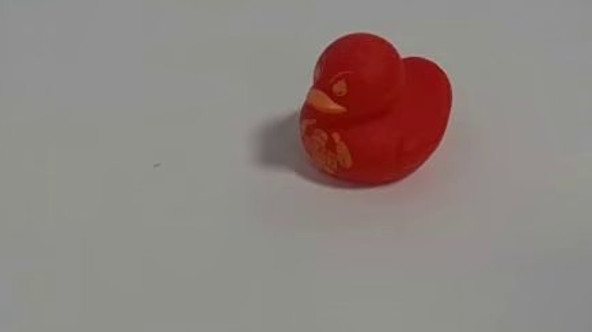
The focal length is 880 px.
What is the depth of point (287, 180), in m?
0.276
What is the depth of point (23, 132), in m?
0.299
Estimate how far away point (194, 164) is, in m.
0.284
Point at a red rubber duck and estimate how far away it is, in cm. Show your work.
Position in the image: (376, 106)
Endpoints: (309, 91), (442, 135)
Span in pixels = √((442 − 309)² + (135 − 91)²) = 140 px
Physical span ≈ 4.3 cm
Distance from the camera = focal length × physical span ÷ span in pixels = 880 × 4.3 ÷ 140 = 27.0 cm
